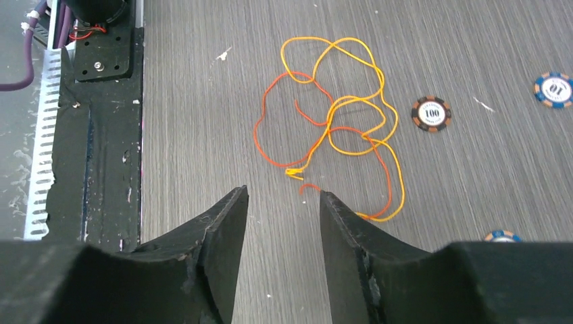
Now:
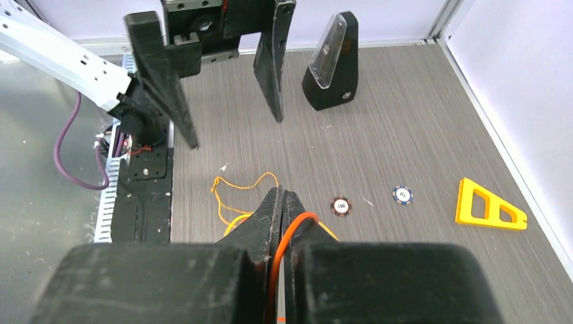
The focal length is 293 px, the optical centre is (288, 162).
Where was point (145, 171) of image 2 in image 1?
[98, 65]
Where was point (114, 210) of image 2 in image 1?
[56, 130]
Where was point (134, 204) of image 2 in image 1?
[85, 119]
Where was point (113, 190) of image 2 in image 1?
[55, 98]
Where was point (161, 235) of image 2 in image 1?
[127, 168]
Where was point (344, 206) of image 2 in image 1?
[437, 113]
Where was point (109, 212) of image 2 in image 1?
[50, 132]
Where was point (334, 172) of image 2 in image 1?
[418, 54]
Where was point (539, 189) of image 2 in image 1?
out of view
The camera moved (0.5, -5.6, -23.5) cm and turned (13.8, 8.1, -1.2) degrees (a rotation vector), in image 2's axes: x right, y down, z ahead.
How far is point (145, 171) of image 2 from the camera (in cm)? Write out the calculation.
Same point in image 1: (98, 65)
Lens distortion: small
With the camera's turn undone = (98, 65) rotated by (-13.8, -8.1, 1.2) degrees = (47, 128)
Shift in x = 47 − 145 = -98 px
Pixels from centre = 47 − 288 = -241 px
Depth = (focal length × move right − pixels from centre × move ahead) / shift = (293 × 0.5 − (-241) × (-23.5)) / (-98) = (146.5 − 5663.5) / (-98) = -5517 / (-98) = 56.3 cm
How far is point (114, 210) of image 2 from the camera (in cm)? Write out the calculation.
Same point in image 1: (56, 130)
Lens distortion: small
With the camera's turn undone = (56, 130) rotated by (-13.8, -8.1, 1.2) degrees = (-21, 195)
Shift in x = -21 − 114 = -135 px
Pixels from centre = -21 − 288 = -309 px
Depth = (focal length × move right − pixels from centre × move ahead) / shift = (293 × 0.5 − (-309) × (-23.5)) / (-135) = (146.5 − 7261.5) / (-135) = -7115 / (-135) = 52.7 cm
